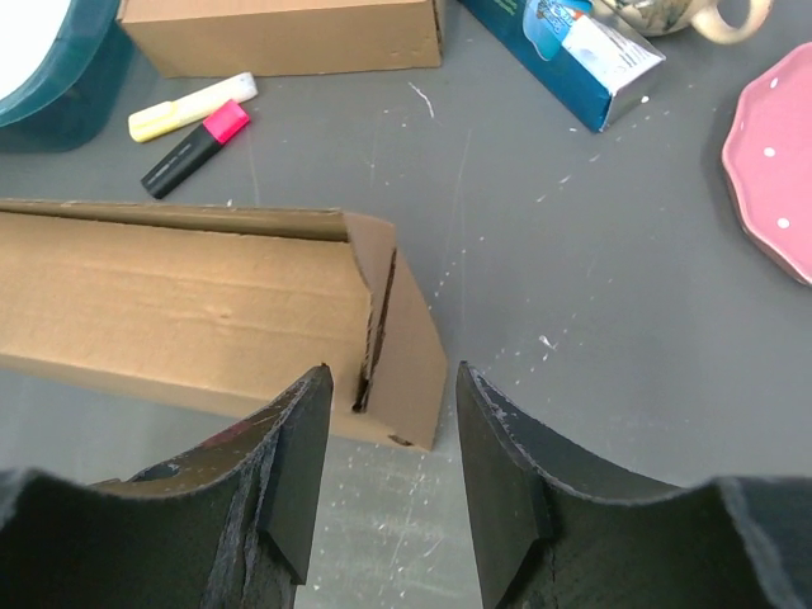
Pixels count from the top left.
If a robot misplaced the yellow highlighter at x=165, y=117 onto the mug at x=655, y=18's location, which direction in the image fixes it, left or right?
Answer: left
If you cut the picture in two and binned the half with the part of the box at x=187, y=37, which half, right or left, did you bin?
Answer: left
